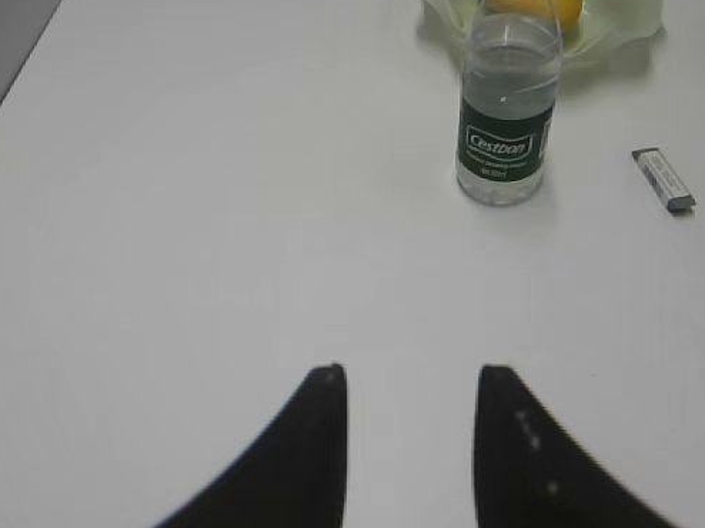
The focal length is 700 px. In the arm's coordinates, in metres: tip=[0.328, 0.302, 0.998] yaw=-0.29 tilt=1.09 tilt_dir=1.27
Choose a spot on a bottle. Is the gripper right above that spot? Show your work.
Bottle: at (513, 53)
Spot straight below the gripper: below the image
Offset right in the image ≈ 0.063 m
Offset up in the image ≈ 0.281 m
Image right, in the arm's axes = (cos(yaw), sin(yaw)) = (cos(-0.29), sin(-0.29)) = (0.958, -0.286)
Image up, in the arm's axes = (-sin(yaw), cos(yaw)) = (0.286, 0.958)
Move = offset right × image right + offset up × image up = 0.063 × (0.958, -0.286) + 0.281 × (0.286, 0.958) = (0.141, 0.251) m
New position = tip + move = (0.328, 0.302) + (0.141, 0.251) = (0.469, 0.553) m
Distance to move = √(0.141² + 0.251²) = 0.288 m
Lined up (within 0.02 m)? 0.288 ≥ 0.02, so no
